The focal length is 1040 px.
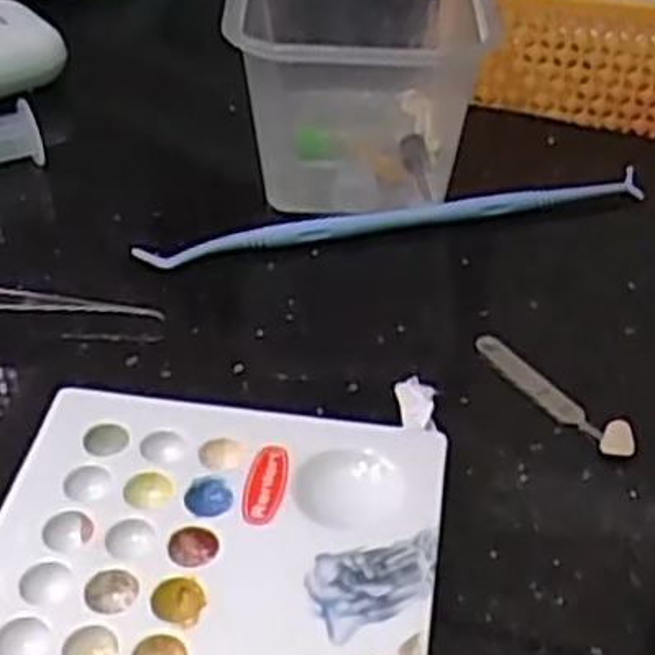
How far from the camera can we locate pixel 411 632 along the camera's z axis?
199 mm

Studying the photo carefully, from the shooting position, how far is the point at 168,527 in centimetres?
22.0

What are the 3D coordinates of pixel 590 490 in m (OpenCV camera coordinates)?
(0.063, 0.039, 0.244)

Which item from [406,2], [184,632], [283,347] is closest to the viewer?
[184,632]

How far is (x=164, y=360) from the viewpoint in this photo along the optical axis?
277 mm

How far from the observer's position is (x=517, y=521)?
23.7 cm

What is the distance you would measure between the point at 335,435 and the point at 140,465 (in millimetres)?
45

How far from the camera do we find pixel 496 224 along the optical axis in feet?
1.081

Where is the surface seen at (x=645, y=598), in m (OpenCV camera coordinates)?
(0.070, 0.059, 0.221)

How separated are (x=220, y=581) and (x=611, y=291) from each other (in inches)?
6.21

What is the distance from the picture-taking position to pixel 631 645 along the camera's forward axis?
211 millimetres

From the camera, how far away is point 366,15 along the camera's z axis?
38.8 centimetres

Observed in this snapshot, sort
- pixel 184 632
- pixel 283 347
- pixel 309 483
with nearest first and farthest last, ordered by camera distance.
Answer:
pixel 184 632 → pixel 309 483 → pixel 283 347

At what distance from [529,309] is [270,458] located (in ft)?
0.341

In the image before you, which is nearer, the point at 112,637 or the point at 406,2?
the point at 112,637

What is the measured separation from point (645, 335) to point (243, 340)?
4.45 inches

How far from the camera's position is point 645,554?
0.755ft

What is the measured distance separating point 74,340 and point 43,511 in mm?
70

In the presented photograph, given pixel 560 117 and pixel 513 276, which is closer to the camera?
pixel 513 276

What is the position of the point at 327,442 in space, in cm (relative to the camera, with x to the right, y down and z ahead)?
(0.0, 2.7, 24.0)

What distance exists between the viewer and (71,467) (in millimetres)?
232

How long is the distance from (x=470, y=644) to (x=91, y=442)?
0.318 ft

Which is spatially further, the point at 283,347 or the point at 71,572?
the point at 283,347
